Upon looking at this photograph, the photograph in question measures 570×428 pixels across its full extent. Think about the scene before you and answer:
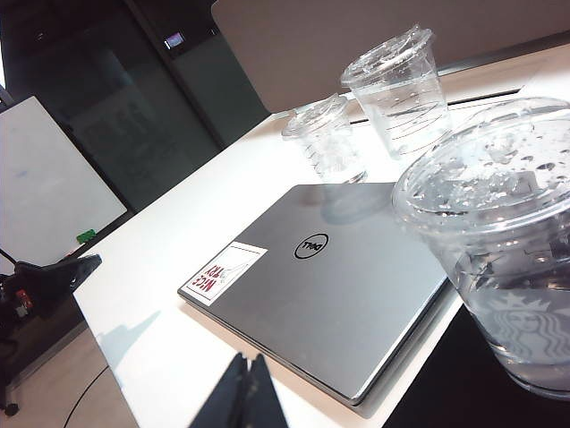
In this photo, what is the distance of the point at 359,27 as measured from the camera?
75.9 cm

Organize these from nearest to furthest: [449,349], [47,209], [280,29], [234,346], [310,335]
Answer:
[449,349] < [310,335] < [234,346] < [280,29] < [47,209]

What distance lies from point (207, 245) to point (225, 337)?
0.251 meters

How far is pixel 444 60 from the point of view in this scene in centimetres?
68.9

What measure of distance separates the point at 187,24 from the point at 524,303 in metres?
3.362

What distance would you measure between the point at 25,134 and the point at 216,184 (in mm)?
1652

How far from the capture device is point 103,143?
9.398 ft

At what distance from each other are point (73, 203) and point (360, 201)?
2.171 metres

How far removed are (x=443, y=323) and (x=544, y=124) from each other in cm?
15.3

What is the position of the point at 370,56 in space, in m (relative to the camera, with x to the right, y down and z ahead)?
(0.086, -0.159, 0.411)

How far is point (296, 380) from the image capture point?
312mm

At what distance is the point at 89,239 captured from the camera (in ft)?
7.560

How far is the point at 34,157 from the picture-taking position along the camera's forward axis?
6.876 ft

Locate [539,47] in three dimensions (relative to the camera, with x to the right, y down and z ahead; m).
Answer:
(0.373, -0.245, 0.593)

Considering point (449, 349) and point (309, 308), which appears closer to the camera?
point (449, 349)

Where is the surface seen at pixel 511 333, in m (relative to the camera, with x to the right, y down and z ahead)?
(0.100, 0.053, 0.180)

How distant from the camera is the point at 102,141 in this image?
112.56 inches

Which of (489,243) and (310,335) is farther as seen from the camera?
(310,335)

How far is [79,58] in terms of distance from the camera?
271.1cm

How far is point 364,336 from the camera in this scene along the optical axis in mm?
285

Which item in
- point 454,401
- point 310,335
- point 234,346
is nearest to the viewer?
point 454,401

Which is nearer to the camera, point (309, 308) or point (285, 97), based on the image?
point (309, 308)

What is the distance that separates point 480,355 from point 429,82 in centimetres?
25.5
